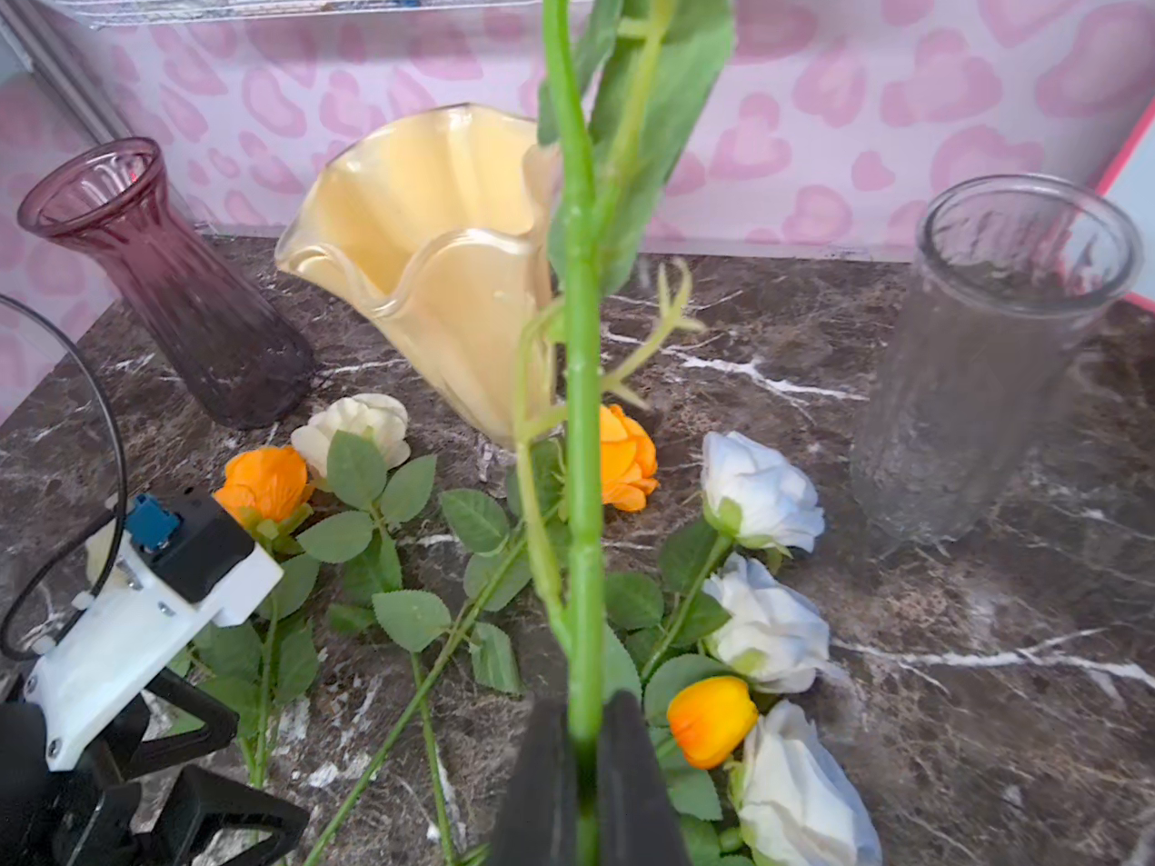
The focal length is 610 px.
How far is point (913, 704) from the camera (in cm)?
33.1
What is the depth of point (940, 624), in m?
0.352
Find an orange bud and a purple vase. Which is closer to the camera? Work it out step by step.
Orange bud: at (715, 715), depth ≈ 30.8 cm
Purple vase: at (115, 212), depth ≈ 39.1 cm
Compare the depths: 30.8 < 39.1
Closer: orange bud
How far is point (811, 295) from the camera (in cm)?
51.4
